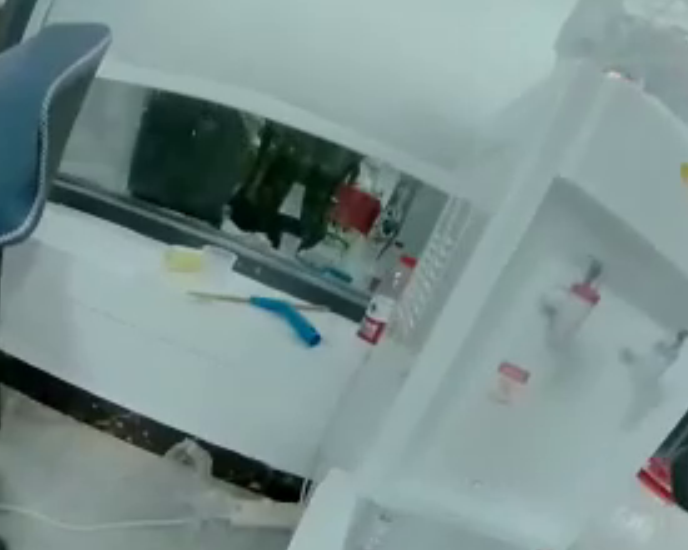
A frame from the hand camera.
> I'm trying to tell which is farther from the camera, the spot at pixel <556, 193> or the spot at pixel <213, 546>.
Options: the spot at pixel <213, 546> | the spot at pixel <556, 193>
the spot at pixel <213, 546>
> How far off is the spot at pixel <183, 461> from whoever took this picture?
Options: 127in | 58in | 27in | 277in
27in
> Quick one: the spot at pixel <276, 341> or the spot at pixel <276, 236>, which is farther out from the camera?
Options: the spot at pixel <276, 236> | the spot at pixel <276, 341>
the spot at pixel <276, 236>
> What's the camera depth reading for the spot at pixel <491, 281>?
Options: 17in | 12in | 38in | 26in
12in
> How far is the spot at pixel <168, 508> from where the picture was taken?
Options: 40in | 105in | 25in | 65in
25in
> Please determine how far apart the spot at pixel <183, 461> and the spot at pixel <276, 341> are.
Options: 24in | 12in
12in
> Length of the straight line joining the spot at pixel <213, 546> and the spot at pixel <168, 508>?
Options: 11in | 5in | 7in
5in
